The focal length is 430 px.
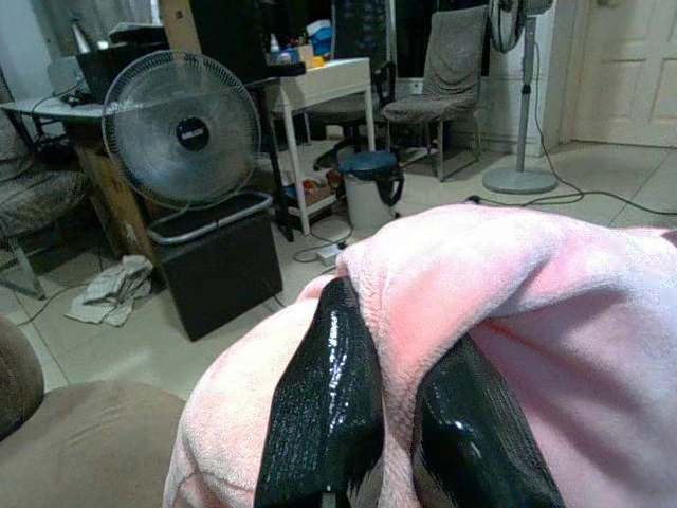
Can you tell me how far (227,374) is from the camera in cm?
11.2

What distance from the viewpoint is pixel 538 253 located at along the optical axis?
8.0 cm

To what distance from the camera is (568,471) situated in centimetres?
9.1

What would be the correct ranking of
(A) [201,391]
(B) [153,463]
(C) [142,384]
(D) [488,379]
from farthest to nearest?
1. (C) [142,384]
2. (B) [153,463]
3. (A) [201,391]
4. (D) [488,379]

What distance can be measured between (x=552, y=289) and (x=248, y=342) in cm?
8.4

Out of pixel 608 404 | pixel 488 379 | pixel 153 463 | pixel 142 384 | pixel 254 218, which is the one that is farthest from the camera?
pixel 254 218

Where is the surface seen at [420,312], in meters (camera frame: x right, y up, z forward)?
(0.013, -0.010, 0.069)

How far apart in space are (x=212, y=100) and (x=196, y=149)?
156mm

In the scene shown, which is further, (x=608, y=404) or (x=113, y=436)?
(x=113, y=436)

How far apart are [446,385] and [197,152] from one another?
51.65 inches

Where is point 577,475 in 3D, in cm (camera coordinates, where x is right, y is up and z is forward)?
(5.0, -4.7, 9.1)

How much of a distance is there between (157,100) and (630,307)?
4.321 feet

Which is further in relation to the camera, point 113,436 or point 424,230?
point 113,436

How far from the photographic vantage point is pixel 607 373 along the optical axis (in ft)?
0.285

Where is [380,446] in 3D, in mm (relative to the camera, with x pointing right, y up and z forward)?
(5, -27, 61)

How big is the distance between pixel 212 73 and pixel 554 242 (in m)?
1.351

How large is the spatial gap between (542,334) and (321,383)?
49 mm

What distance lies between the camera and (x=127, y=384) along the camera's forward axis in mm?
727

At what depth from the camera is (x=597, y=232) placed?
0.093 meters

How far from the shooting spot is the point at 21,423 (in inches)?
26.70

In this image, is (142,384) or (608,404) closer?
(608,404)

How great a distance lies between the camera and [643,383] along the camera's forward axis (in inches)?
3.37

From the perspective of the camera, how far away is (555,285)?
3.15 inches
